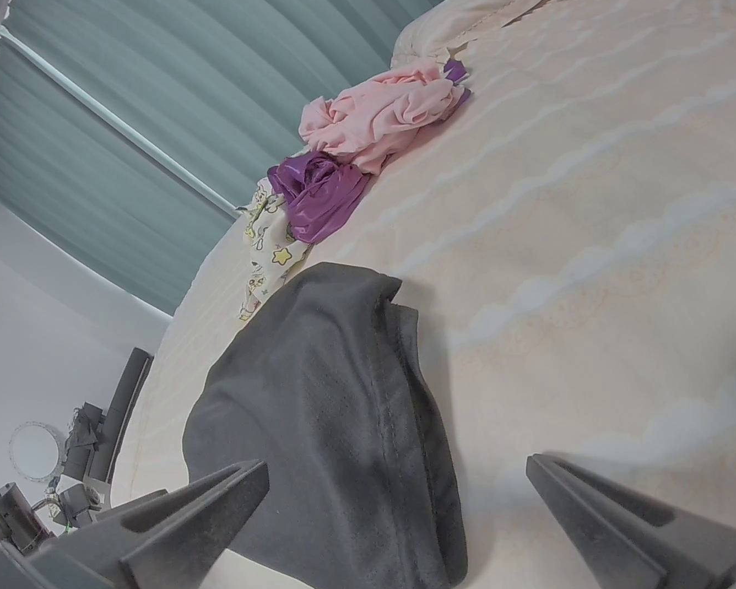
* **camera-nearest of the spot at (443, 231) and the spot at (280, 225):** The spot at (443, 231).
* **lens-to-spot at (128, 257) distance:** 202 centimeters.
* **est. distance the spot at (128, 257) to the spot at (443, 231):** 278 centimeters.
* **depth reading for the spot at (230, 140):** 148 centimeters.
